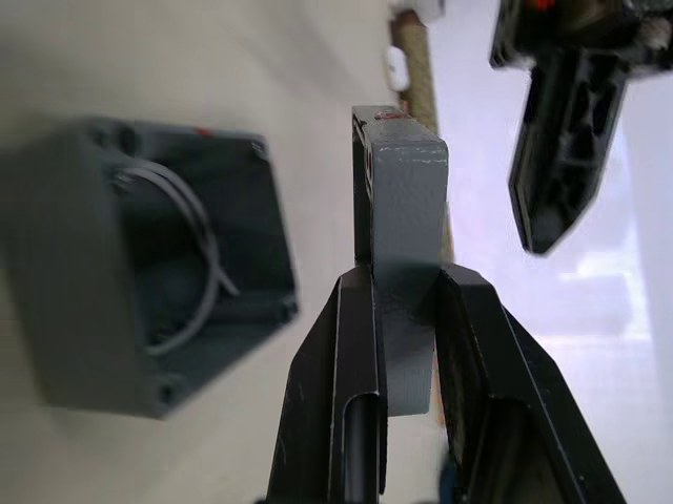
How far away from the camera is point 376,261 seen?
91 millimetres

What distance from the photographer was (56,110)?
117 millimetres

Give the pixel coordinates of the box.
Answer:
(148, 264)

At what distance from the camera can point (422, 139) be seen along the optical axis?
0.281 ft

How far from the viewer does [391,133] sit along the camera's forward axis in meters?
0.09

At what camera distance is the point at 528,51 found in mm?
142

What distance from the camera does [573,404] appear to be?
2.37 inches

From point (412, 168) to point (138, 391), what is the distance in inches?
3.29

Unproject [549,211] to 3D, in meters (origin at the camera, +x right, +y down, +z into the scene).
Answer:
(0.080, -0.015, 0.156)

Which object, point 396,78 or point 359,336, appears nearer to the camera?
point 359,336

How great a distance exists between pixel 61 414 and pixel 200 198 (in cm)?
7.5

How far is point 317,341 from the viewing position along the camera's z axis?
74mm

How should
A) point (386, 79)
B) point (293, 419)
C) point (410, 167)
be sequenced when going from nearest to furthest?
point (293, 419) < point (410, 167) < point (386, 79)

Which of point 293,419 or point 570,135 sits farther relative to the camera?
point 570,135

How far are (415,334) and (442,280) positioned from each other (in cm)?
1.5

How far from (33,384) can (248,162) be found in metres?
0.10

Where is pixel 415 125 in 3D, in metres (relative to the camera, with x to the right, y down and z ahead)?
(0.018, -0.030, 0.098)

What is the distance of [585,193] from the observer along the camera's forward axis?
0.491ft
